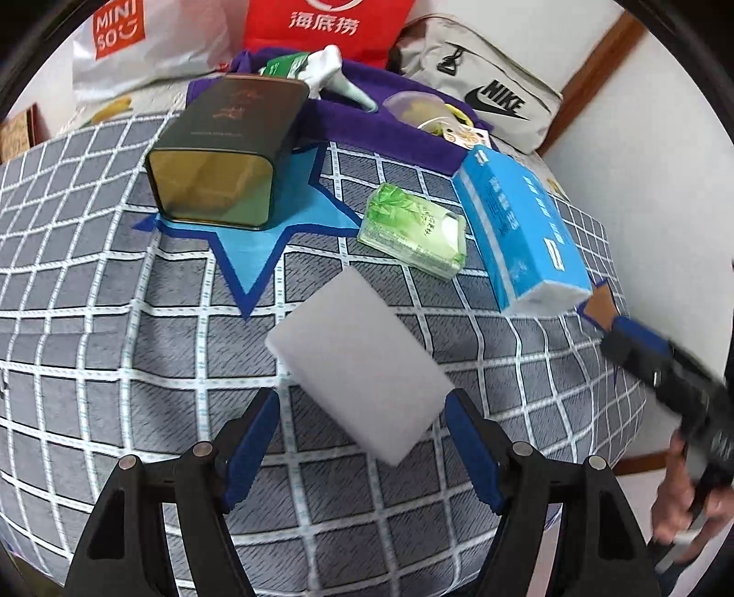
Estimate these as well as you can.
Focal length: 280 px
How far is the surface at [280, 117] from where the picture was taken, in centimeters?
13.1 cm

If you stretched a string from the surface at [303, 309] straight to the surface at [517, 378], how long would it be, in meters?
0.166 m

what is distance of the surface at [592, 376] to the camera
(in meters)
0.197 m

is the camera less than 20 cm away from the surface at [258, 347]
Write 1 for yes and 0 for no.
1

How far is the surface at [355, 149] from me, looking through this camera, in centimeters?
22.8 cm

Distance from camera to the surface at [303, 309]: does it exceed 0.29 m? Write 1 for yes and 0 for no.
0

